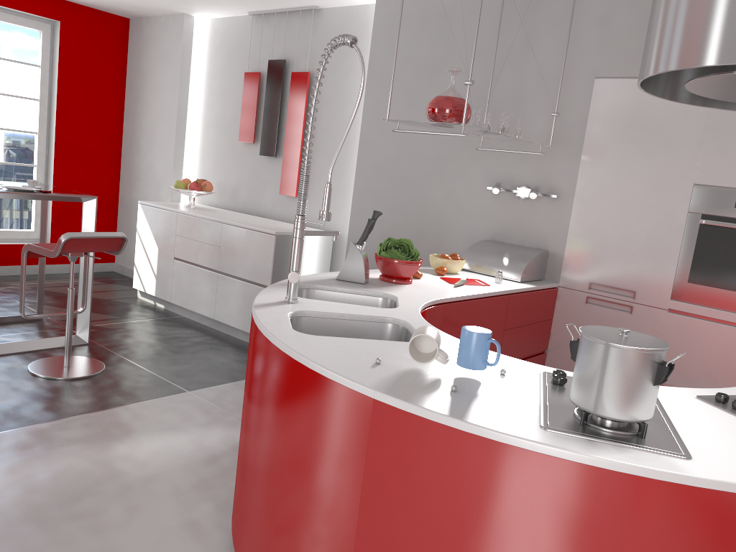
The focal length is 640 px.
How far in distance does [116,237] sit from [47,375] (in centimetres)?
88

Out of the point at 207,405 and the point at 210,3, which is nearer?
the point at 207,405

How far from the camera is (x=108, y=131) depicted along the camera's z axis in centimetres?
650

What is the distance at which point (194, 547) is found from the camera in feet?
7.37

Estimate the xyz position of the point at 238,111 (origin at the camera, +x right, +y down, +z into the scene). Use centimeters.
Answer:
(-117, -148, 575)

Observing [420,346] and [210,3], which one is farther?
[210,3]

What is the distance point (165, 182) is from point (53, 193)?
2.23 meters

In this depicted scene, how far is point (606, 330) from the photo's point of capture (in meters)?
1.43

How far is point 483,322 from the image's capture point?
306 cm

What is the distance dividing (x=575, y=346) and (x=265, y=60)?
4.71 meters

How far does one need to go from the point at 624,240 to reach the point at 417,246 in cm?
136

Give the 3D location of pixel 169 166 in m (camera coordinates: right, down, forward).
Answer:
(-1.90, -1.05, 6.11)

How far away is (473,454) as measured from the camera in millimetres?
1335

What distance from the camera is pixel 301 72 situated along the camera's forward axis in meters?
5.14

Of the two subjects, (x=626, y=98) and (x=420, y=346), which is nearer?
(x=420, y=346)

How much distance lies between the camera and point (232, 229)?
15.8ft

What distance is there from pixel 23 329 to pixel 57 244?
4.50ft

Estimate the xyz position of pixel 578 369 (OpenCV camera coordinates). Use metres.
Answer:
(0.46, 0.21, 1.40)

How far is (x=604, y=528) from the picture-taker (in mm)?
1254

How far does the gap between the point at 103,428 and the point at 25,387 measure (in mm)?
692

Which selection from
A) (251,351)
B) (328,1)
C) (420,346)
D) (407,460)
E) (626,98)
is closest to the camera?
(407,460)

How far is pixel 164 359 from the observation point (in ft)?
13.7

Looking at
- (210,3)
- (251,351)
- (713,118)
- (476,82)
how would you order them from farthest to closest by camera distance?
(210,3)
(476,82)
(713,118)
(251,351)
